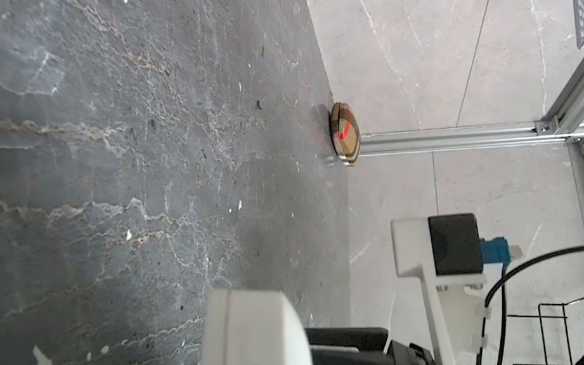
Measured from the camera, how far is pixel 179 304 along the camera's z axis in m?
0.18

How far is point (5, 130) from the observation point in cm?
9.9

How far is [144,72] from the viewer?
0.521 feet

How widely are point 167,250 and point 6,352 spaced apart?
76mm

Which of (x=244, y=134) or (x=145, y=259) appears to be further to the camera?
(x=244, y=134)

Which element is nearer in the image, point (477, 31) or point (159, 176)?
point (159, 176)

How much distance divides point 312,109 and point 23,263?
1.450ft

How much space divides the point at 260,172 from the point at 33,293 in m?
0.20

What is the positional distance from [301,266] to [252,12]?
0.23m

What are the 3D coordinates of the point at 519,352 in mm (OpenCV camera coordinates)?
(404, 283, 794)

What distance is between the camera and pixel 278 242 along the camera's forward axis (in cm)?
33.8

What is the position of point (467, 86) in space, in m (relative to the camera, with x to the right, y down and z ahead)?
(0.307, -0.160, 0.765)

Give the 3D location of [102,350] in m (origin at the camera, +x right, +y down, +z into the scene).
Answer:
(-0.059, 0.049, 0.130)

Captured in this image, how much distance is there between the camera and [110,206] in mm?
136

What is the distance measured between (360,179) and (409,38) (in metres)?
0.37

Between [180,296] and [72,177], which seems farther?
[180,296]

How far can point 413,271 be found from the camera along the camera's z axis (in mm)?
240

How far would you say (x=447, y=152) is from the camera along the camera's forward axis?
933mm

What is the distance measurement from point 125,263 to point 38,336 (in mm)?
38

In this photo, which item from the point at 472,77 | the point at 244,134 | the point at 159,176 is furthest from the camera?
the point at 472,77

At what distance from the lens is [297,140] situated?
0.42 meters

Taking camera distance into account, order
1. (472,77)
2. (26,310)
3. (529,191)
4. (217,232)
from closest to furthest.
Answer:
(26,310) → (217,232) → (472,77) → (529,191)

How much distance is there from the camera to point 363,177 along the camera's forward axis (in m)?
0.95
